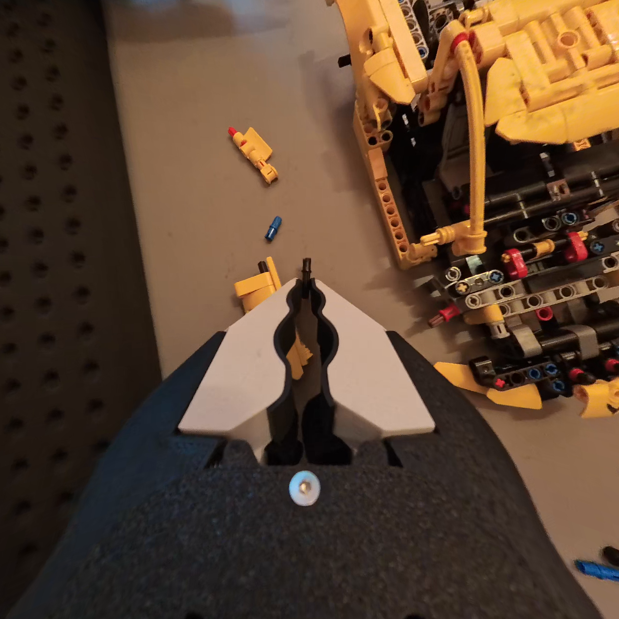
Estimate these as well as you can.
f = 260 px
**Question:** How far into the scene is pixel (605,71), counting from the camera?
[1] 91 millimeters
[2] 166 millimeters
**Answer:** 1

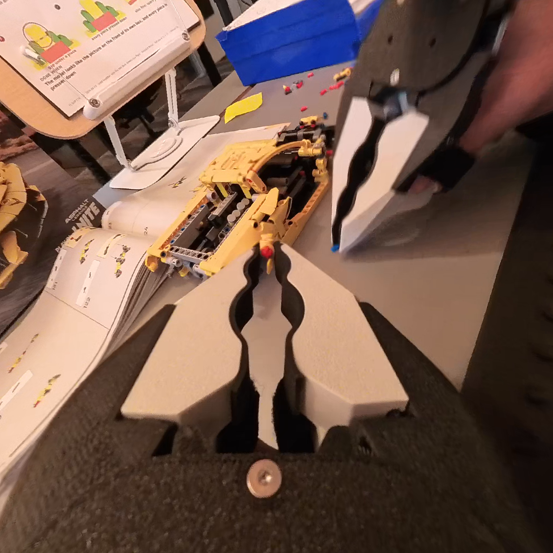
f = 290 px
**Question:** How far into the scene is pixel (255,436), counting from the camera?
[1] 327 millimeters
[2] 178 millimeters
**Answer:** 2

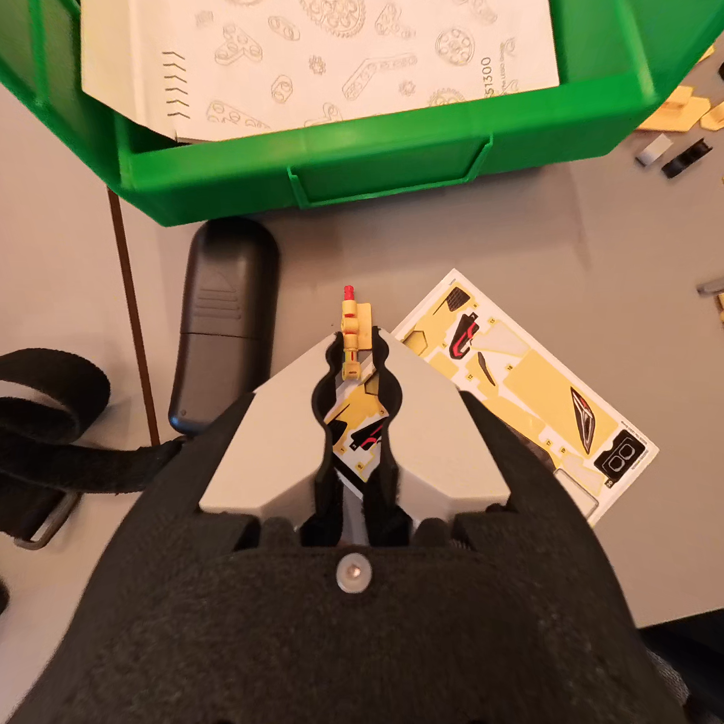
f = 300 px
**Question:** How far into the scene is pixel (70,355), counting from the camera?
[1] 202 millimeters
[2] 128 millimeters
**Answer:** 2

